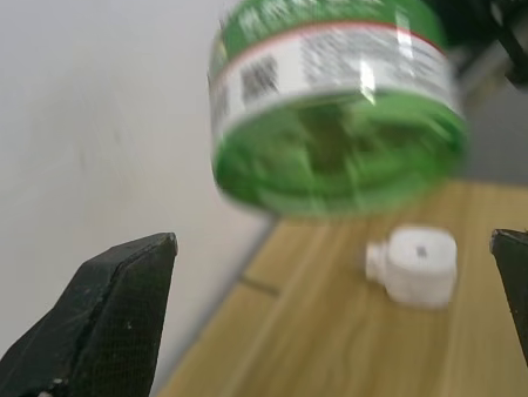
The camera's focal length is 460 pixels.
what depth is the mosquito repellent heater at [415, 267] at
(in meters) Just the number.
0.360

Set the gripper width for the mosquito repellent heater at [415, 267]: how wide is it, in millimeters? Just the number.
75

